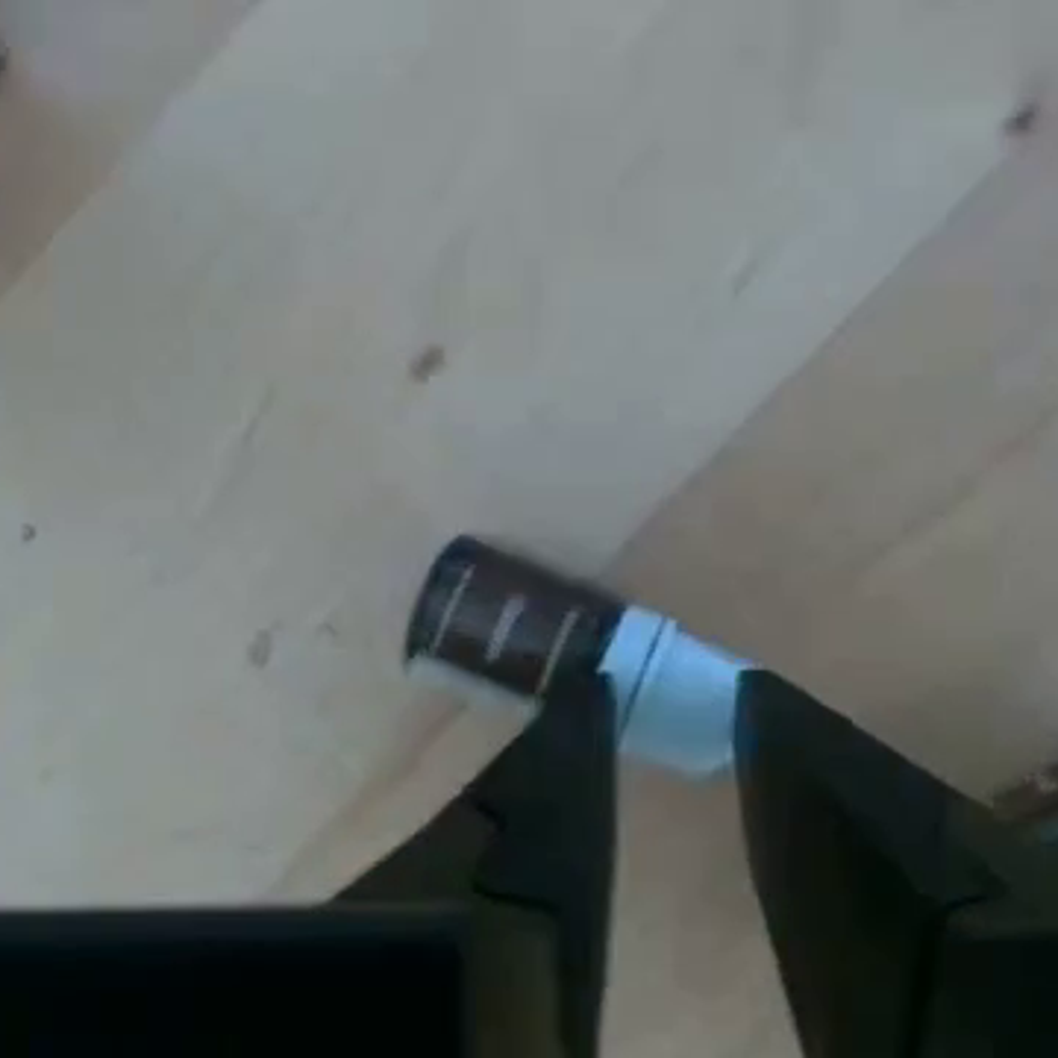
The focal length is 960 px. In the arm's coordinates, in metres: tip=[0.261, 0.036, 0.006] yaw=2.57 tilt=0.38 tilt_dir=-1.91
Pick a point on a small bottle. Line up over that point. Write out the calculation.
Small bottle: at (515, 627)
Where the gripper would land: (666, 702)
Offset right in the picture ≈ -0.018 m
Offset up in the picture ≈ 0.008 m
Picture right, in the arm's axes = (cos(yaw), sin(yaw)) = (cos(2.57), sin(2.57)) = (-0.841, 0.541)
Picture up, in the arm's axes = (-sin(yaw), cos(yaw)) = (-0.541, -0.841)
Move = offset right × picture right + offset up × picture up = -0.018 × (-0.841, 0.541) + 0.008 × (-0.541, -0.841) = (0.011, -0.016) m
New position = tip + move = (0.261, 0.036) + (0.011, -0.016) = (0.272, 0.020) m
Length of the move = √(0.011² + (-0.016)²) = 0.019 m
Already lined up (within 0.02 m)? 0.019 < 0.02, so yes
